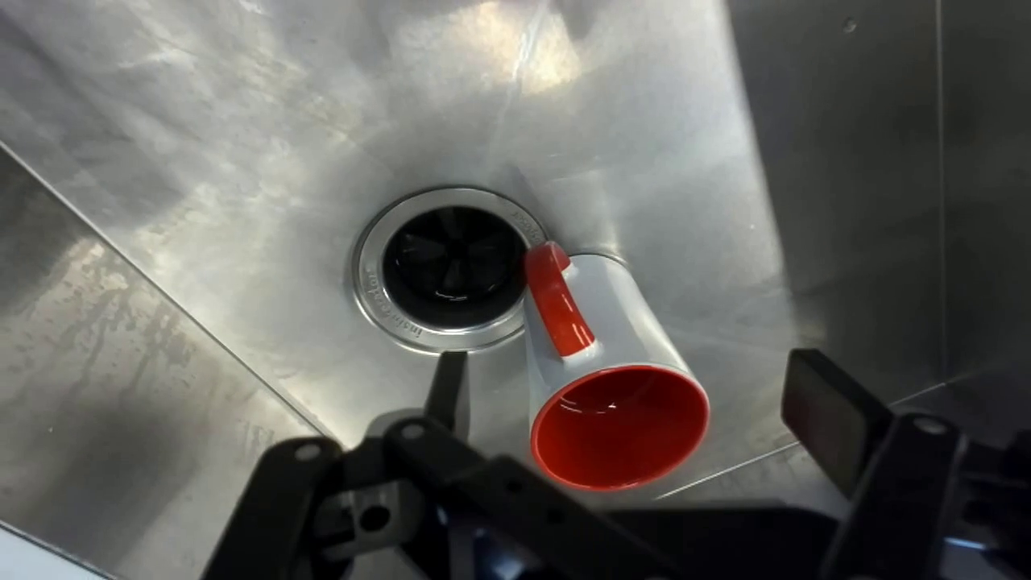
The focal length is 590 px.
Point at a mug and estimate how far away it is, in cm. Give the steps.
Location: (617, 395)
Opposite edges: (610, 258), (623, 488)
Apparent span = sqrt((623 - 610)**2 + (488 - 258)**2) = 230 px
True span ~ 12.6 cm
Distance from the camera = focal length * true span / apparent span = 590 * 12.6 / 230 = 32.3 cm
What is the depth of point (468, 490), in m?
0.090
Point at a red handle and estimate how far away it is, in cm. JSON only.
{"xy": [545, 263], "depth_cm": 27.4}
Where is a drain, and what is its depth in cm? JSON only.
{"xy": [438, 260], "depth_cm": 37.4}
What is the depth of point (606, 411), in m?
0.333
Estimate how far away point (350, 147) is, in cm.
29.2
